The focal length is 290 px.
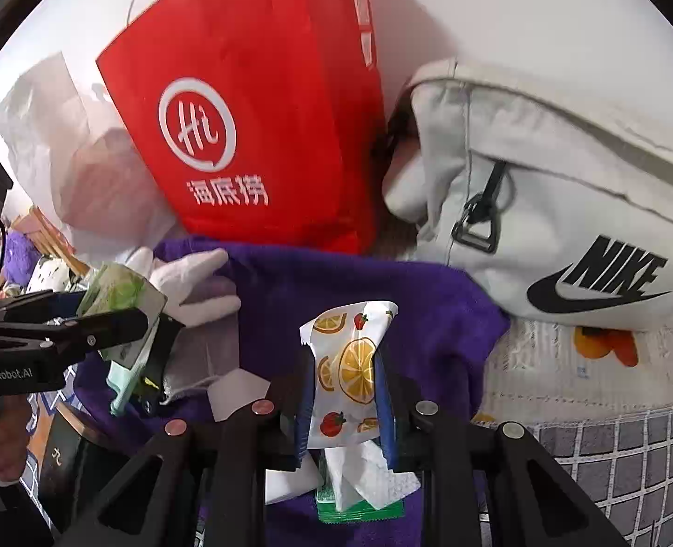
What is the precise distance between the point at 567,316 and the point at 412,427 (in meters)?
0.184

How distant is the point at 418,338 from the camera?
19.0 cm

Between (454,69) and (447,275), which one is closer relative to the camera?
(454,69)

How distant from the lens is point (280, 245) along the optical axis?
0.248 m

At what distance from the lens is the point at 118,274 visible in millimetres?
150

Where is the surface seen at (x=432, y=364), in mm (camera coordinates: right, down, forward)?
(62, 59, 171)

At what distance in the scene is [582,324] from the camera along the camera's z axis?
0.166 metres

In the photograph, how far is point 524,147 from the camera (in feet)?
0.417

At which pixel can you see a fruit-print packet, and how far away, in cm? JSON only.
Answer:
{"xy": [346, 364], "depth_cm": 11.8}

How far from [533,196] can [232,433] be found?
186 mm

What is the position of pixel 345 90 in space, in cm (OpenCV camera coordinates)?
(0.5, -12.0, 16.1)

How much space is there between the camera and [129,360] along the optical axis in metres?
0.129

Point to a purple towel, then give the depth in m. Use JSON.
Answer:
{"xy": [432, 298], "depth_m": 0.194}

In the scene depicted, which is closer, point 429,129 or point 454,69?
point 454,69

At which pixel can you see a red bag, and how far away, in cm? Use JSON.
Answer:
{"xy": [255, 117], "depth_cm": 16.5}

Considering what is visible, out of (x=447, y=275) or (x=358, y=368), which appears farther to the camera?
(x=447, y=275)

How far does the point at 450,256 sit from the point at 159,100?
261mm

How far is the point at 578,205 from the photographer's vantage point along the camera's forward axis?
0.399ft

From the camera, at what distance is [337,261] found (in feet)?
0.740

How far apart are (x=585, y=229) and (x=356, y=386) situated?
6.38 inches
